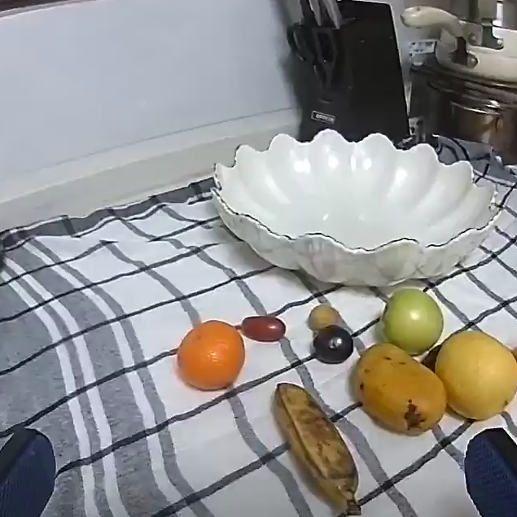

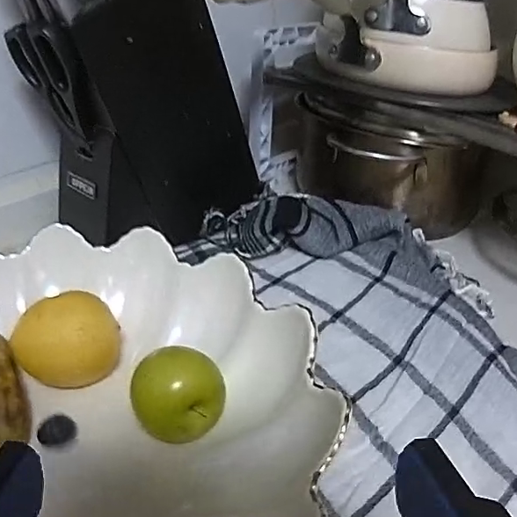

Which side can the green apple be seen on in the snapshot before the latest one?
right
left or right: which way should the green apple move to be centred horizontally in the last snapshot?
right
